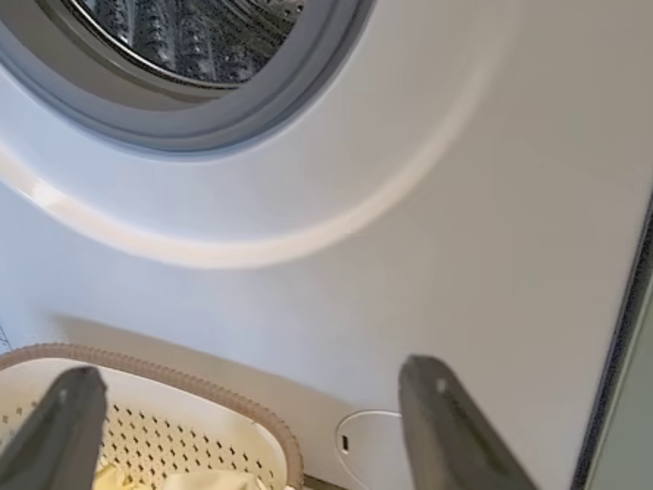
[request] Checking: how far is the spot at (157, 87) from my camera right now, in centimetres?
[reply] around 48.0 centimetres
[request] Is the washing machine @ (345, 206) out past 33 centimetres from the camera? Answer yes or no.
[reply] yes
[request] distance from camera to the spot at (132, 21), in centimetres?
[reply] around 52.0 centimetres
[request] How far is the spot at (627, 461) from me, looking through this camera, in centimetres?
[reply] around 43.7 centimetres
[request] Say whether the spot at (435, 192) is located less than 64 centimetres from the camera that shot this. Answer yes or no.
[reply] yes
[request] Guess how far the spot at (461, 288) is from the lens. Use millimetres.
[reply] around 411 millimetres
